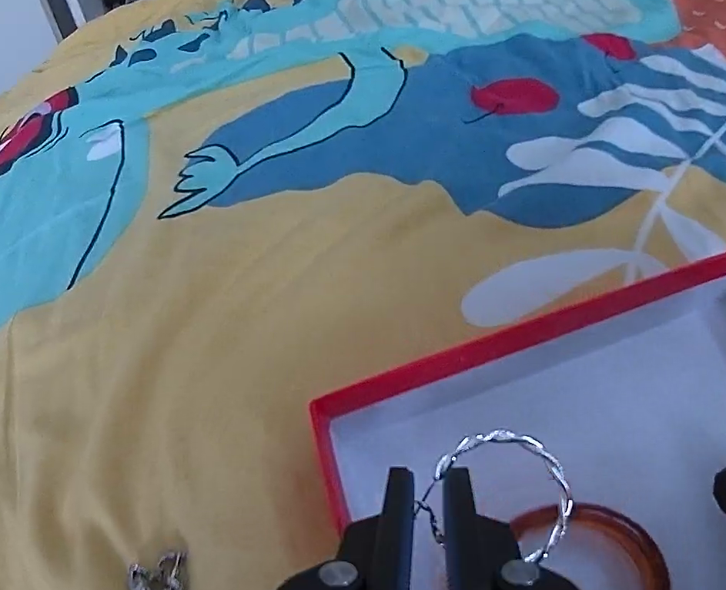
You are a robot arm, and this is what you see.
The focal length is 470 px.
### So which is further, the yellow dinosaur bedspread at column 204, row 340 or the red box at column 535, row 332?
The yellow dinosaur bedspread

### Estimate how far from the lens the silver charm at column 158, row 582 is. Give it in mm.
157 millimeters

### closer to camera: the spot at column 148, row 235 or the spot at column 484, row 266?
The spot at column 484, row 266

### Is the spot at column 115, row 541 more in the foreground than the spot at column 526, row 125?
Yes

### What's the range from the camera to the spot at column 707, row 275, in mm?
160 millimeters

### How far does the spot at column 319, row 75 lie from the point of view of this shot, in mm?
358 millimeters

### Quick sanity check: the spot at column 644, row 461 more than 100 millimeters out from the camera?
Yes

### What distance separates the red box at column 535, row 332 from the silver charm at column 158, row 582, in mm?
181 millimeters

